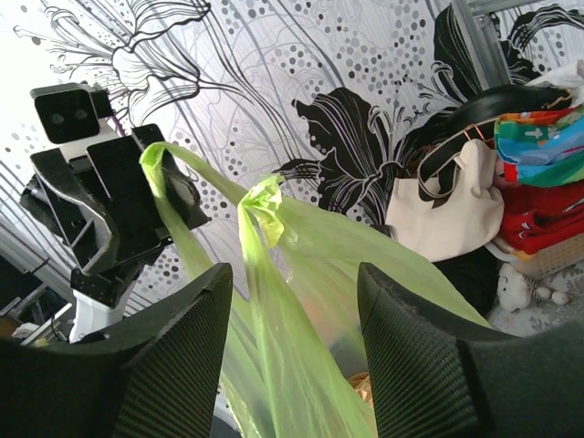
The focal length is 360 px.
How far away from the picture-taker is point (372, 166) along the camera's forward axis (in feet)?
2.777

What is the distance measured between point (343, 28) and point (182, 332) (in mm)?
767

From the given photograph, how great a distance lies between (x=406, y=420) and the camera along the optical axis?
84mm

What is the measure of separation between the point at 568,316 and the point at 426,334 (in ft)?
2.141

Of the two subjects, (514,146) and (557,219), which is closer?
(557,219)

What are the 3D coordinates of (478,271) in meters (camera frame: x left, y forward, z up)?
(-0.341, 0.647, -0.087)

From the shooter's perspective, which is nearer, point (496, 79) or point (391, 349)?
point (391, 349)

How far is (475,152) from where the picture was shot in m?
0.642

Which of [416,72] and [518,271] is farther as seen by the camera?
[416,72]

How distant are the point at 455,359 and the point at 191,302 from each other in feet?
0.220

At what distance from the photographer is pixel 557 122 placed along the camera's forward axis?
0.636 metres

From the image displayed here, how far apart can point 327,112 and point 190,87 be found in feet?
0.949

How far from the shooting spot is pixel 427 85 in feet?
2.619

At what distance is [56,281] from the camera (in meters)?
0.766

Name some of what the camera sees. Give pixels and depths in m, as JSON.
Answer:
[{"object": "cream bag", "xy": [456, 210], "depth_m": 0.666}]

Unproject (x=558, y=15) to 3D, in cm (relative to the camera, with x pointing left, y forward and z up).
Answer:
(-44.9, 59.2, 35.1)

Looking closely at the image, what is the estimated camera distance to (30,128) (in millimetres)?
664

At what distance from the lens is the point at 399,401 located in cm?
8.9
